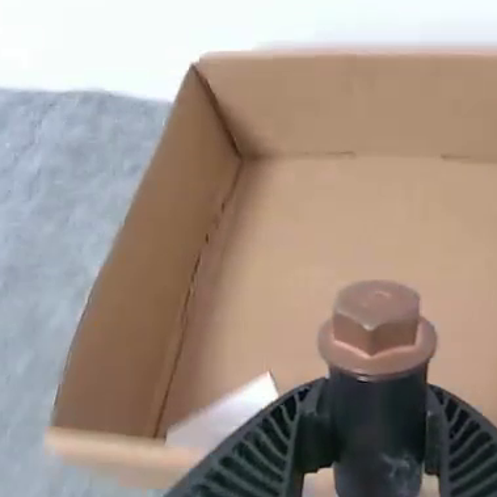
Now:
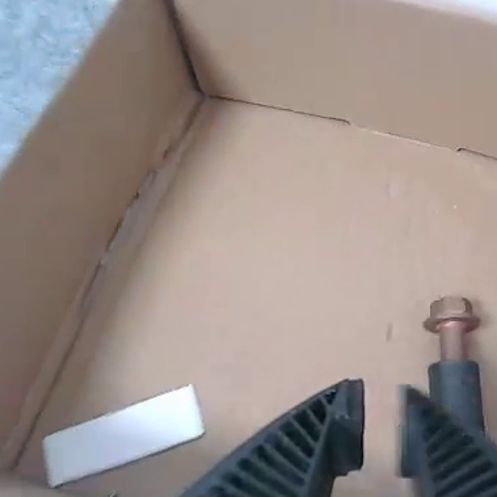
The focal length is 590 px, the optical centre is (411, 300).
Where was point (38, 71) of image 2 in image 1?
[120, 165]
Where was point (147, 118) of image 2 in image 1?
[206, 181]
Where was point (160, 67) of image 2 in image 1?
[210, 142]
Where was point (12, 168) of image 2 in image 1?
[124, 224]
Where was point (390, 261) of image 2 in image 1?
[403, 252]
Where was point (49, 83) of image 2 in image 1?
[130, 172]
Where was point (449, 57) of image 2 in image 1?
[417, 88]
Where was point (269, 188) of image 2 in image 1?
[303, 216]
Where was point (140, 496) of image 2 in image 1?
hidden
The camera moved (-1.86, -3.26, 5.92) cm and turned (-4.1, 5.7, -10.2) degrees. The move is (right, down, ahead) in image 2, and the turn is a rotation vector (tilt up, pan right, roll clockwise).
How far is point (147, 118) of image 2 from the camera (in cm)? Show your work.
Same point in image 1: (206, 181)
Lens distortion: small
With the camera's turn undone = (206, 181) rotated by (4.1, -5.7, 10.2) degrees = (163, 89)
Disparity in y = 89 - 118 = -29 px
Pixels from centre = 89 - 300 = -211 px
Depth = (focal length * move down - pixels from centre * move ahead) / disparity = (590 * (-3.26) - (-211) * 5.92) / (-29) = (-1923.4 - (-1249.12)) / (-29) = -674.28 / (-29) = 23.3 cm
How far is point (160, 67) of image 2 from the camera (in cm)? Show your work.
Same point in image 1: (210, 142)
Lens distortion: small
With the camera's turn undone = (210, 142) rotated by (4.1, -5.7, 10.2) degrees = (174, 48)
Disparity in y = 48 - 67 = -19 px
Pixels from centre = 48 - 300 = -252 px
Depth = (focal length * move down - pixels from centre * move ahead) / disparity = (590 * (-3.26) - (-252) * 5.92) / (-19) = (-1923.4 - (-1491.84)) / (-19) = -431.56 / (-19) = 22.7 cm
